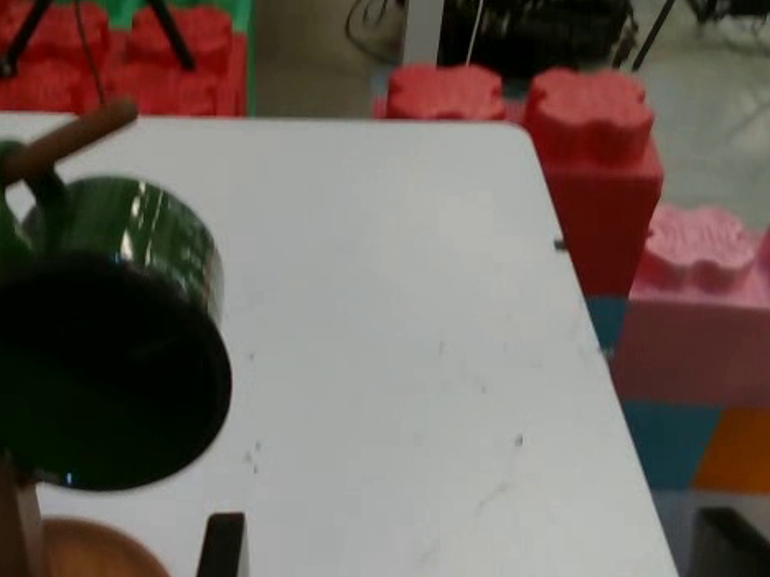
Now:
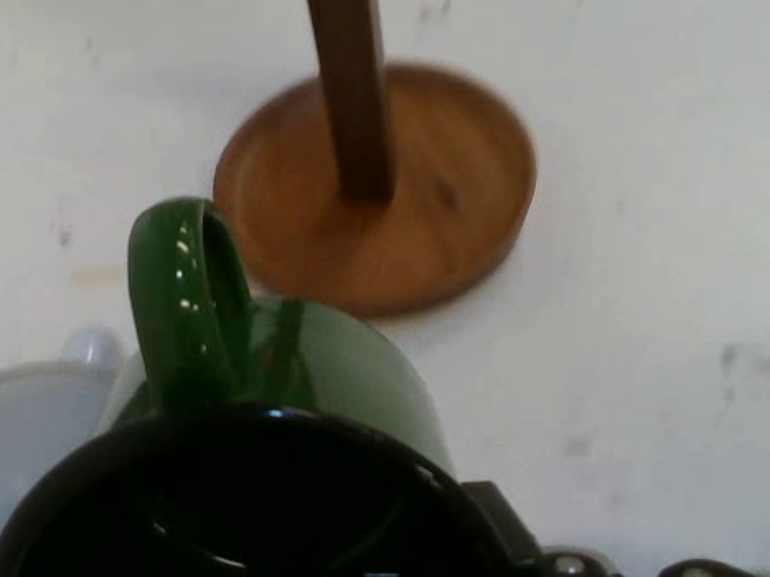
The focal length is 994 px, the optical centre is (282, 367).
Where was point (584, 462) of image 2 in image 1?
out of view
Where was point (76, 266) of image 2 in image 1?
out of view
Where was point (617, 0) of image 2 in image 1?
[285, 479]
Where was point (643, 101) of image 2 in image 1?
out of view
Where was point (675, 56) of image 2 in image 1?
[324, 541]
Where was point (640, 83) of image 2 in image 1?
[292, 563]
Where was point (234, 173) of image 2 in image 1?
out of view
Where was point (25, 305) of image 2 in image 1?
out of view
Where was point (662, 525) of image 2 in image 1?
out of view
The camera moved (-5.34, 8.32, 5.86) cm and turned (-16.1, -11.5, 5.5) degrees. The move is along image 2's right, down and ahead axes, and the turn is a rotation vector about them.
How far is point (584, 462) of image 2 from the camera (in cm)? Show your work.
In image 1: out of view, so can't triangulate
Depth by eye ≈ 38.1 cm
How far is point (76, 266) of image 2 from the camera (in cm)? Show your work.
In image 1: out of view, so can't triangulate
Depth by eye ≈ 49.4 cm
